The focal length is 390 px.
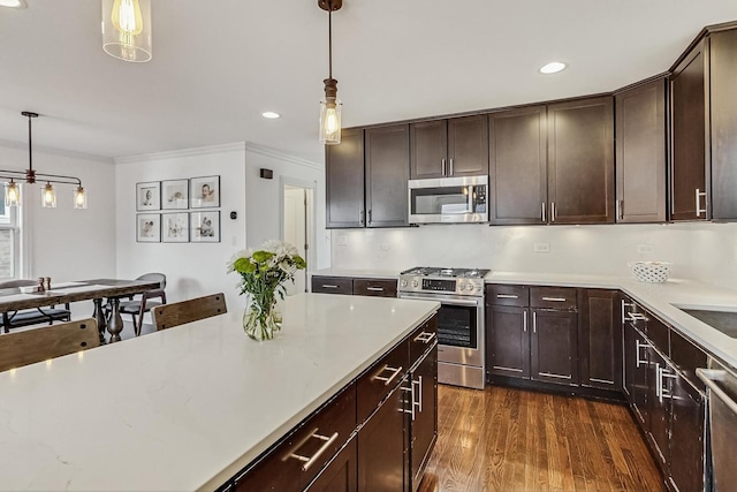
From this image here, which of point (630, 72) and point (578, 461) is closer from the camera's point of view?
point (578, 461)

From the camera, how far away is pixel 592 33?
85.9 inches

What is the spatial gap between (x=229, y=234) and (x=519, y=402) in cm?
366

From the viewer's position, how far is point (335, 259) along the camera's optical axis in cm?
457

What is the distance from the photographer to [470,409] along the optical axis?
116 inches

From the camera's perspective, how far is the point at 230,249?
4836 millimetres

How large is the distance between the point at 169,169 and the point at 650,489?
5.67m

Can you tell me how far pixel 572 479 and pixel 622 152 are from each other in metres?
2.38

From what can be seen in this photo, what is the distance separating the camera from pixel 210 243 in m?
4.99

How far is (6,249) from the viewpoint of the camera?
4625 millimetres

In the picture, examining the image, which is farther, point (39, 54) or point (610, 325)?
point (610, 325)

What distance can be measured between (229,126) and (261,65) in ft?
5.25

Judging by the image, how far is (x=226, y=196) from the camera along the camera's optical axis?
15.9 feet

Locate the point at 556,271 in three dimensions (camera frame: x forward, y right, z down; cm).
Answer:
(362, 173, 23)

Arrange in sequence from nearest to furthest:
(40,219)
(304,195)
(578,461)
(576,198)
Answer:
1. (578,461)
2. (576,198)
3. (40,219)
4. (304,195)

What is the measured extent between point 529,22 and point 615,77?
1.20m

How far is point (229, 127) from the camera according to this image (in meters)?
4.03

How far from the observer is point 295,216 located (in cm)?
645

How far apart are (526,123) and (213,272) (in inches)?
155

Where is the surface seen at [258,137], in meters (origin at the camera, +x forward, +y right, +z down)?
(4.48, -1.25, -1.23)

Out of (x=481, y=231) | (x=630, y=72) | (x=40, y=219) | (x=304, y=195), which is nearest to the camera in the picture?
(x=630, y=72)

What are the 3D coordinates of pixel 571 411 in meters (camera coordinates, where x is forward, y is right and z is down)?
(2.90, 1.50, 1.22)

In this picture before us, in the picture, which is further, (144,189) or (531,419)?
(144,189)
